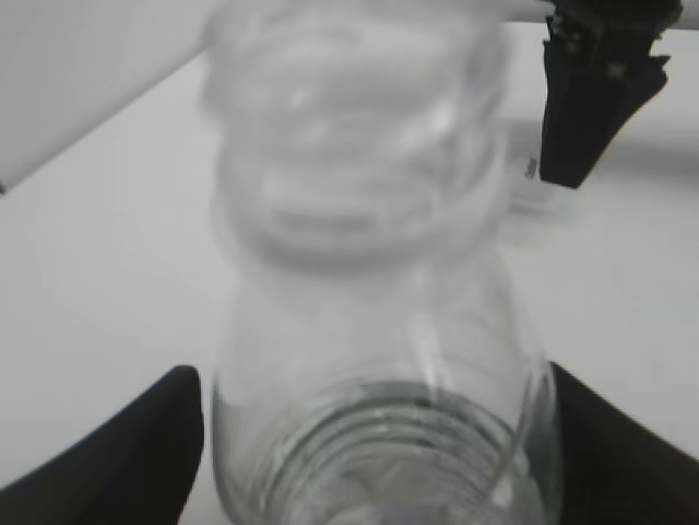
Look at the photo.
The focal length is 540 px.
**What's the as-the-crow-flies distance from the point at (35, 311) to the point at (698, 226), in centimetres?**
Roughly 34.6 cm.

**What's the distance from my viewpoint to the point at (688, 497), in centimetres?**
Looks like 7.0 cm.

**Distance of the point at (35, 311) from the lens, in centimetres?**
It's 26.5 cm away.

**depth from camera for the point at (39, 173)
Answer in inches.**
Maybe 14.4 in.

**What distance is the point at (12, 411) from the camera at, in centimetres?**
It's 22.0 cm away.

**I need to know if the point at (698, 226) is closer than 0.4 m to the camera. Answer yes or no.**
Yes.

